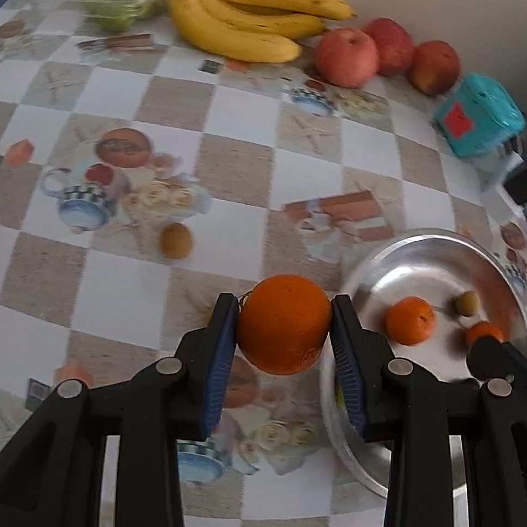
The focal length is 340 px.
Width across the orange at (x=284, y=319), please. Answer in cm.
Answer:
Approximately 3.0 cm.
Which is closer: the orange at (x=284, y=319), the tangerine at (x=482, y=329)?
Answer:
The orange.
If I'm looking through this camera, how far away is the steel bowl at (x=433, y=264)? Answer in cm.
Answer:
Approximately 28.5 cm.
